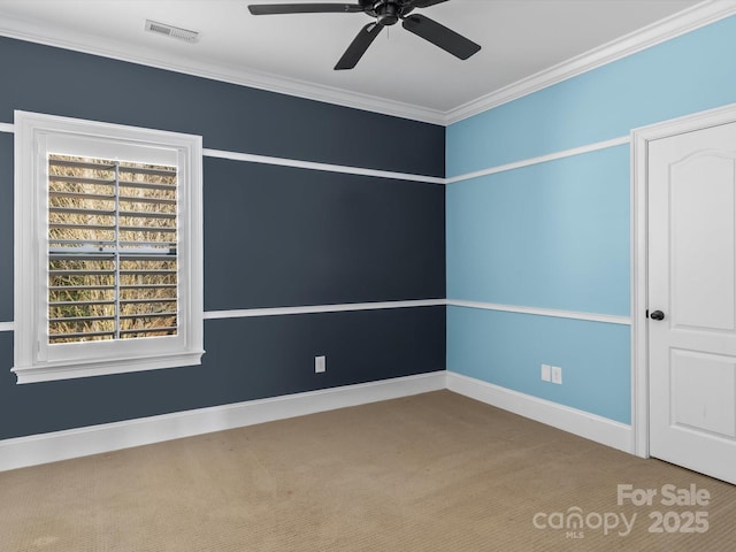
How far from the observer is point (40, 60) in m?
3.07

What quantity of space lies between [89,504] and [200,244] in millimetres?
1770

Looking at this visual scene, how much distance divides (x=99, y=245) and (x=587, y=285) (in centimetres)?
339

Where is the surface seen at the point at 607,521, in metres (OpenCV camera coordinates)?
(1.17, 1.19, 2.37)

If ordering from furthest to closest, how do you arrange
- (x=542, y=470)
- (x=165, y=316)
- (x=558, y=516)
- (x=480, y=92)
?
(x=480, y=92)
(x=165, y=316)
(x=542, y=470)
(x=558, y=516)

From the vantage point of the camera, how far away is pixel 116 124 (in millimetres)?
3287

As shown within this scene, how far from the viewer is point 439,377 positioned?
188 inches

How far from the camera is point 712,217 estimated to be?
9.14ft

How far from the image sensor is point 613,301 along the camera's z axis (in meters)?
3.34

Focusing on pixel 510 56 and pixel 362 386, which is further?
pixel 362 386

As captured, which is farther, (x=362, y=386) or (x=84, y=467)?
(x=362, y=386)

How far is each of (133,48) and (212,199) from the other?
111 centimetres

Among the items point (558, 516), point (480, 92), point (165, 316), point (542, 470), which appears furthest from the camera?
point (480, 92)

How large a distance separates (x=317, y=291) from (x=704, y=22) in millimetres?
3125

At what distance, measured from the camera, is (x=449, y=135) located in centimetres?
480

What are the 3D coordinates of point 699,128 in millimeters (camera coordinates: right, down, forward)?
(1927, -858, 2824)

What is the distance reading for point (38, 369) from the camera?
3047mm

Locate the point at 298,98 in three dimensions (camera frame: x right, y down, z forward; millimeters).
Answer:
(-570, -1455, 3982)

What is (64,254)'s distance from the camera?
3.12 m

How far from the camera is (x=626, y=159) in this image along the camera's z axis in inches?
128

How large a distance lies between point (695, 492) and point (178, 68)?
4194mm

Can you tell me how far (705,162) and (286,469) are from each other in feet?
10.1

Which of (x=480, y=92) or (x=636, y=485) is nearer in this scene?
(x=636, y=485)
